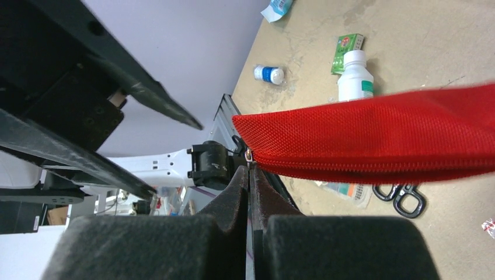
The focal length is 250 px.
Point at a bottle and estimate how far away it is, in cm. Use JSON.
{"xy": [355, 83], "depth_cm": 32.5}
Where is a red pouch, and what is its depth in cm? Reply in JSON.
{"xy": [359, 140], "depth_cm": 12.3}
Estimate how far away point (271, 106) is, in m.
0.557
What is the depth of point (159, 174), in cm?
46.1
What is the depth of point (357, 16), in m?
0.382
